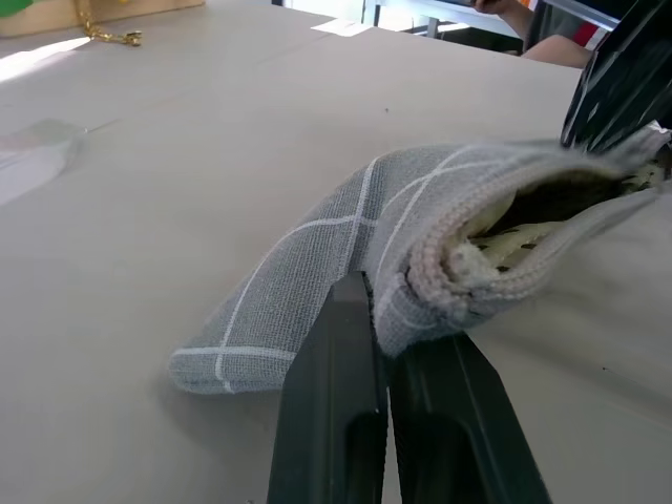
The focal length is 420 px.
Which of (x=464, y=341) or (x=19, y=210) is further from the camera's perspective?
(x=19, y=210)

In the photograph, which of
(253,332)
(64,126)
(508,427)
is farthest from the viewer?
(64,126)

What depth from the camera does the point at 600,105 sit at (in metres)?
0.129

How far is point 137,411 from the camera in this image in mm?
124

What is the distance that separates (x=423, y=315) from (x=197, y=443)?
0.089 metres

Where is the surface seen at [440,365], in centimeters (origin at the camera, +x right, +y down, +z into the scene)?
(1.5, 1.7, 6.1)

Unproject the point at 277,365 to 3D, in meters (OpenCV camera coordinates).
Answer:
(-0.015, 0.028, 0.104)

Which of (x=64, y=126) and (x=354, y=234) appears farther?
(x=64, y=126)

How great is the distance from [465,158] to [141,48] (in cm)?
46.7

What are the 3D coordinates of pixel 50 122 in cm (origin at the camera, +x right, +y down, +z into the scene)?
(-20.2, -9.3, 28.9)

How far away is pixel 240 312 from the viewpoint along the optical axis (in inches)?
4.48

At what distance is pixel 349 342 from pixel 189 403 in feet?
0.279

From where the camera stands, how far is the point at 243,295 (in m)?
0.117

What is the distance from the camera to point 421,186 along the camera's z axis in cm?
9.1

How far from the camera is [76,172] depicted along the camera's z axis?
240 millimetres

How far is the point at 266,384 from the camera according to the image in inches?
4.24

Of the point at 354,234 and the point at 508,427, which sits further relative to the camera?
the point at 354,234

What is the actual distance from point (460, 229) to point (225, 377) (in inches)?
3.04

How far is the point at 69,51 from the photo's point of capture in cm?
41.2

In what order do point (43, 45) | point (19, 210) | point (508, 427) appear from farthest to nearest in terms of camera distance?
point (43, 45), point (19, 210), point (508, 427)

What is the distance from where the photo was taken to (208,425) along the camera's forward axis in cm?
12.1

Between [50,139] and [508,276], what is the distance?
1.014 ft

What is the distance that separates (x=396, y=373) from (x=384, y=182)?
6.5 cm
